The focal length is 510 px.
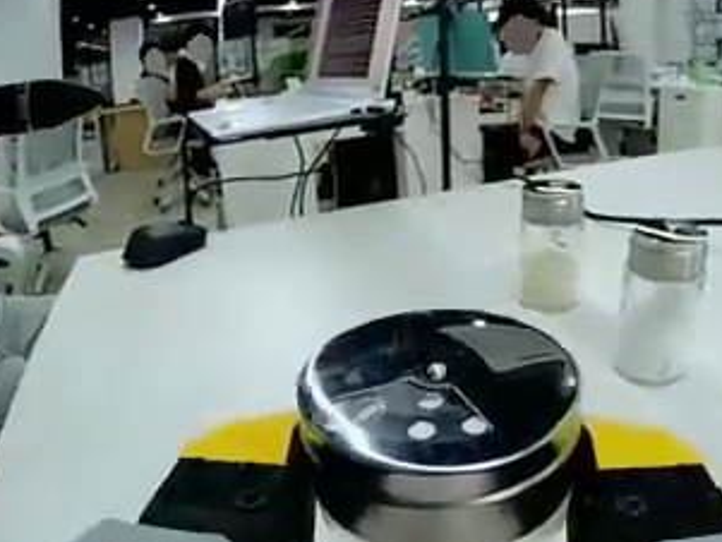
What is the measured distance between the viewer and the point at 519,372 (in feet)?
0.293

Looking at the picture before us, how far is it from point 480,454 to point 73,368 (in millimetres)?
332

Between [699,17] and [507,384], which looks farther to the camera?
[699,17]

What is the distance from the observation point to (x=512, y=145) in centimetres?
220.7

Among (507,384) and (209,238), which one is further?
(209,238)

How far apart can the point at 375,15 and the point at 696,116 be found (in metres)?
2.818

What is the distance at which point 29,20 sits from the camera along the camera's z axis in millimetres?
2977

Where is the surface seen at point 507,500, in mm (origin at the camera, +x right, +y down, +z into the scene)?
(22, 39, 75)

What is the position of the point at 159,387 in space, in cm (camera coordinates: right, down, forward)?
(-12.8, 7.6, 29.7)

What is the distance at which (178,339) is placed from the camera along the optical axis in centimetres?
35.5

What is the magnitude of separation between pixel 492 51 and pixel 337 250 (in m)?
1.562

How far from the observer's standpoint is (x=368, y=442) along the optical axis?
0.261 ft

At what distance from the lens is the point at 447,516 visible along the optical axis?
0.077 m

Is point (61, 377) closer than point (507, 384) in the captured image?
No

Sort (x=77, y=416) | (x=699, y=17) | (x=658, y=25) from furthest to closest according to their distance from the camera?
1. (x=658, y=25)
2. (x=699, y=17)
3. (x=77, y=416)

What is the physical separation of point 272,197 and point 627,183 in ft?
5.308

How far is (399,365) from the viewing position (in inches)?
3.78

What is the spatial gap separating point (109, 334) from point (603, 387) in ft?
1.140

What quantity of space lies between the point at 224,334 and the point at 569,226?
25.3 centimetres

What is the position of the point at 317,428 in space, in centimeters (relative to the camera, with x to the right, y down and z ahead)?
(-0.8, 2.7, 8.4)

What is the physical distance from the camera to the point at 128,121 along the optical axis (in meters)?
4.631

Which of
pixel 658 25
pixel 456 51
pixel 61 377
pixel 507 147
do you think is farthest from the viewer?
pixel 658 25

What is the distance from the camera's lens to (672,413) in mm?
221
